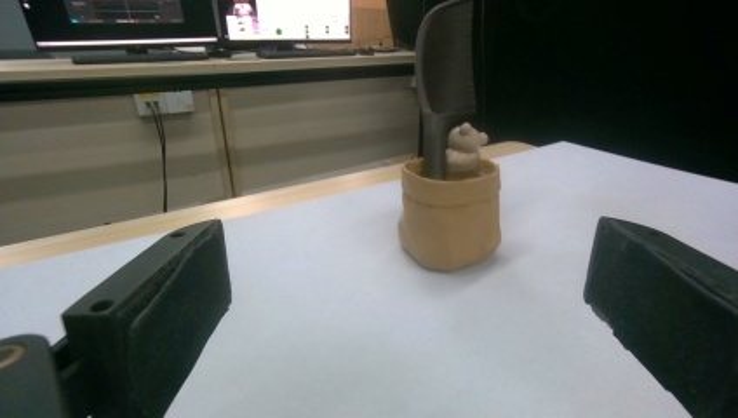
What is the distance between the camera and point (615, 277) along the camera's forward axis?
80 millimetres

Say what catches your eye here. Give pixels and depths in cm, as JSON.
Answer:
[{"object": "tan pot", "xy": [449, 211], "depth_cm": 27.4}]

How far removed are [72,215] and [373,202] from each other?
48.37 inches

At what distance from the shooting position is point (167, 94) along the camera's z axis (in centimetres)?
120.0

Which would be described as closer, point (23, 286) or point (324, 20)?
point (23, 286)

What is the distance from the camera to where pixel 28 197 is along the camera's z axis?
1120 millimetres

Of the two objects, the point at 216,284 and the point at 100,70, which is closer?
the point at 216,284

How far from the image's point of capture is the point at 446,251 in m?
0.289

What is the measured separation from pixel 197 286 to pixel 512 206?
15.41 inches

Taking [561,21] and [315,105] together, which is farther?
[315,105]

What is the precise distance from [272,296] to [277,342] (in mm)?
46

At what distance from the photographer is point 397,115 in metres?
1.787

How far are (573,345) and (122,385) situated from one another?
246 millimetres

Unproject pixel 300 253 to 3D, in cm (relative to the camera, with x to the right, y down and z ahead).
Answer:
(-6.0, 3.8, 32.8)

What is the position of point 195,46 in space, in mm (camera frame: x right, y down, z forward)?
(-691, -649, 1494)

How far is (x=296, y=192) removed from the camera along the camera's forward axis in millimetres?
498

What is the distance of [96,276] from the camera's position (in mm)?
296

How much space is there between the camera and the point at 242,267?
0.309 meters
